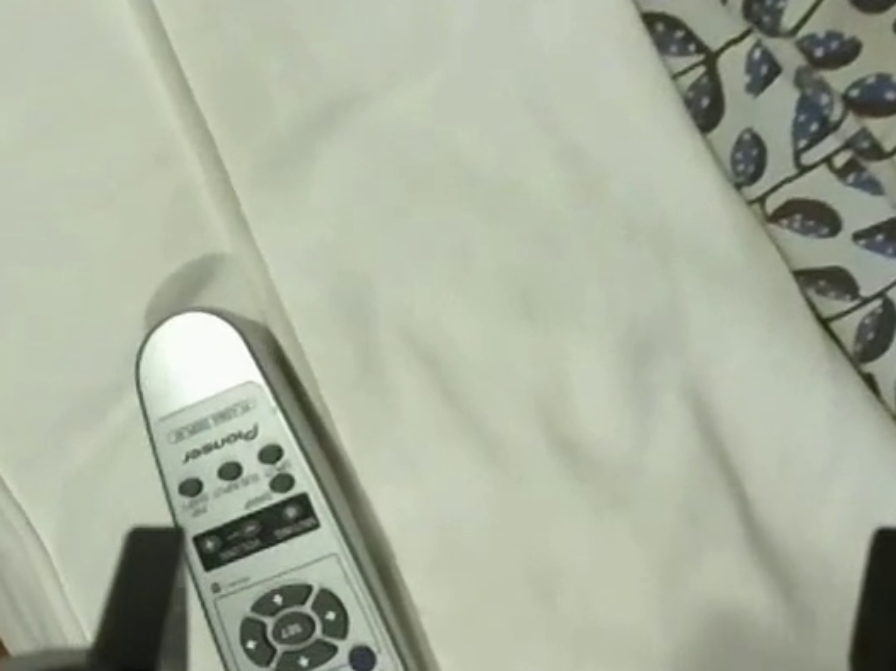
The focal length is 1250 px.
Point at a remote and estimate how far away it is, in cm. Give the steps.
Location: (312, 636)
Edge pixels: (213, 631), (376, 565)
Apparent size = √((376 - 213)² + (631 - 565)²) = 176 px
True size ≈ 4.7 cm
Distance from the camera = focal length × true size / apparent size = 1250 × 4.7 / 176 = 33.4 cm
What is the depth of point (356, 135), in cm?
34.3
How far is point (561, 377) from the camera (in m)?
0.345
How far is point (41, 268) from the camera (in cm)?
36.2
